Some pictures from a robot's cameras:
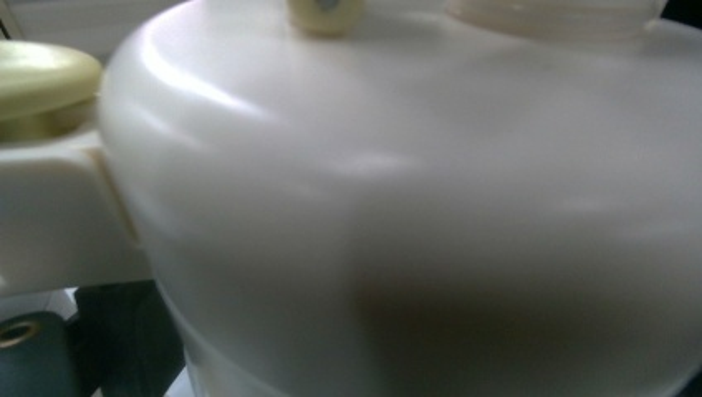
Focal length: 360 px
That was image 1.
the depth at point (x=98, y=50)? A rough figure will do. Approximately 45 inches.
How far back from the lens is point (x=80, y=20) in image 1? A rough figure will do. The depth is 43 inches.
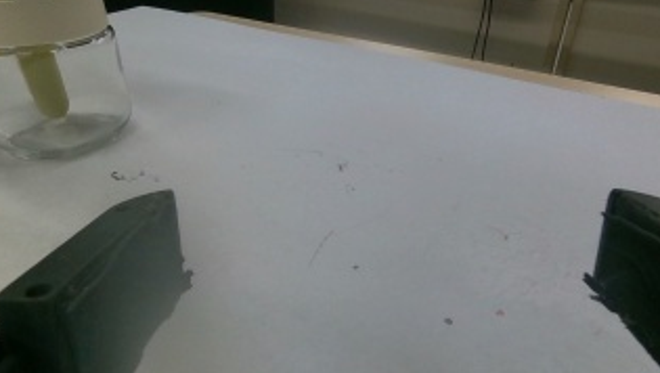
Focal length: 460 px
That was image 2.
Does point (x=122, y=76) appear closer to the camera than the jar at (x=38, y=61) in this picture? No
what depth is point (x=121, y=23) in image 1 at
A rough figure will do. Its depth is about 45 inches.
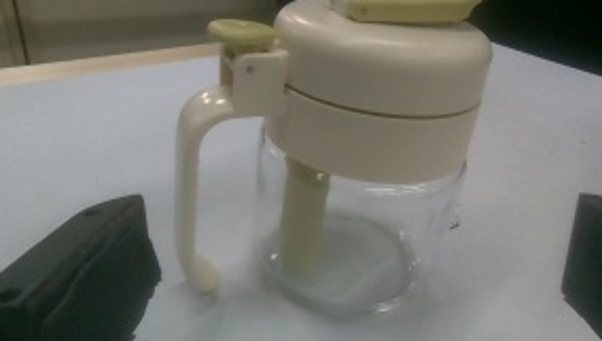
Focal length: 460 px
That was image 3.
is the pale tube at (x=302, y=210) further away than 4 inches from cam Yes
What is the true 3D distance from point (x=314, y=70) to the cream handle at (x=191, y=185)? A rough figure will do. Approximately 2 inches.
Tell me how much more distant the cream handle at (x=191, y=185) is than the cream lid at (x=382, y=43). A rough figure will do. Approximately 1 inch.
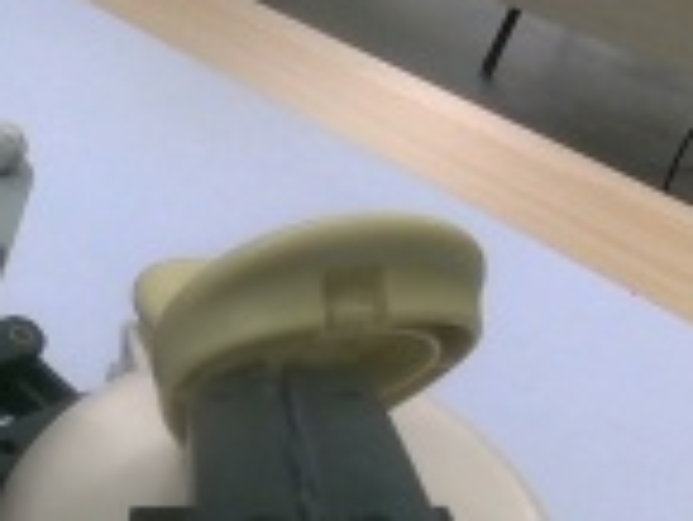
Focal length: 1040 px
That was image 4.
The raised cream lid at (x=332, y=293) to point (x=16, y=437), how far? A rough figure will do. About 3 inches apart.
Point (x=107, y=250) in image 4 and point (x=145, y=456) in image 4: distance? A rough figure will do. Best guess: 9 inches.
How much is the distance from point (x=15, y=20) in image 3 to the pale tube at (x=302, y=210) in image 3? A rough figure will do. approx 57 inches
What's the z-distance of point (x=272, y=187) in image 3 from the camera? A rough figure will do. About 7 inches from the camera.
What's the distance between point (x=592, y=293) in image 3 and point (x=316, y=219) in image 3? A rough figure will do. That's roughly 4 inches.
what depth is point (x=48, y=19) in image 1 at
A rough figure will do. Roughly 41 inches from the viewpoint.
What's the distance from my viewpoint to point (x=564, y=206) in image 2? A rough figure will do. Looks like 10 inches.
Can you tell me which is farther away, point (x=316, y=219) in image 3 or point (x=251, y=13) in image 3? I'd go with point (x=251, y=13) in image 3.
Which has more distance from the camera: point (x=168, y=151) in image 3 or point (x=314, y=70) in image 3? Point (x=168, y=151) in image 3 is the more distant one.
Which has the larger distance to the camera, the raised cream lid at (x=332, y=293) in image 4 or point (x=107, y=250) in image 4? Farther: point (x=107, y=250) in image 4
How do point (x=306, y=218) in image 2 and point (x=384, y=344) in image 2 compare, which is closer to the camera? The nearer one is point (x=384, y=344) in image 2.
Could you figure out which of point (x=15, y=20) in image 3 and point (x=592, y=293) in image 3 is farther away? Looks like point (x=15, y=20) in image 3.
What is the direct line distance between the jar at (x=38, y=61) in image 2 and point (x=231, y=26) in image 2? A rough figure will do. Looks like 13 inches.
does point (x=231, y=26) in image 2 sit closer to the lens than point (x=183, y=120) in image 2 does No
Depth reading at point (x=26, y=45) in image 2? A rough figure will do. That's 10 inches.
